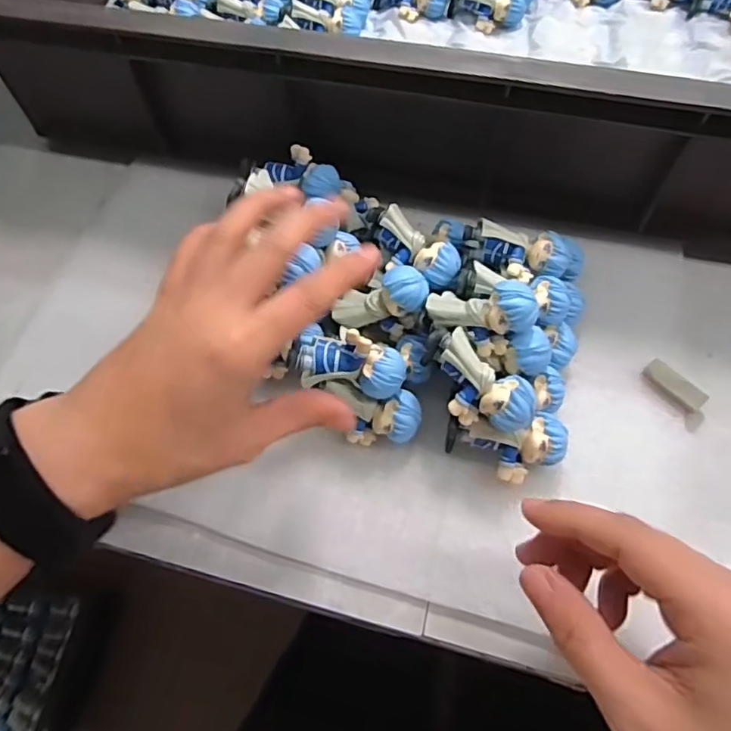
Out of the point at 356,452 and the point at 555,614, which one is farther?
the point at 356,452

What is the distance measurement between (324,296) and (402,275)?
90 millimetres

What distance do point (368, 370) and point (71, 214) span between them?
0.269 m

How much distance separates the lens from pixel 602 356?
354 mm

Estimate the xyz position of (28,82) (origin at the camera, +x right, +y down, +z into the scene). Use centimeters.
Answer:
(-24.9, -21.2, 40.3)

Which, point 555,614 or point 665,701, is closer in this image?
point 665,701

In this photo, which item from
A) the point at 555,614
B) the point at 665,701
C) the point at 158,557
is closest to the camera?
the point at 665,701

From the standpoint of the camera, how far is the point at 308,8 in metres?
0.414

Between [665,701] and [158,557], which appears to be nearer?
[665,701]

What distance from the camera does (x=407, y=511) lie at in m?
0.325

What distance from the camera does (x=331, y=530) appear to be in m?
0.323

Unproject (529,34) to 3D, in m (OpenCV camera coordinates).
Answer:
(0.133, -0.271, 0.430)

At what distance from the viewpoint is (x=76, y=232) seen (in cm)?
41.1

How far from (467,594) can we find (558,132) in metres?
0.278

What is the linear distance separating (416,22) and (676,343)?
0.318 metres

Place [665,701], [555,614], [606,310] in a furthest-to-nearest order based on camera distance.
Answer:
[606,310]
[555,614]
[665,701]

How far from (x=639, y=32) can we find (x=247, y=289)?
0.406 m

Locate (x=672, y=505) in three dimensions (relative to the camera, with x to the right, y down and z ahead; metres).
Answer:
(0.164, 0.070, 0.322)

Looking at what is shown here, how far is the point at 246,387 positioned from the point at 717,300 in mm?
312

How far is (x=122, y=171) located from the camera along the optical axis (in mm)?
431

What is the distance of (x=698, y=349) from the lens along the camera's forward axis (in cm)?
35.9

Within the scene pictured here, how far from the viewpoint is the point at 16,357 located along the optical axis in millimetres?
372

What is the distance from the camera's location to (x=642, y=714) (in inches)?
8.42
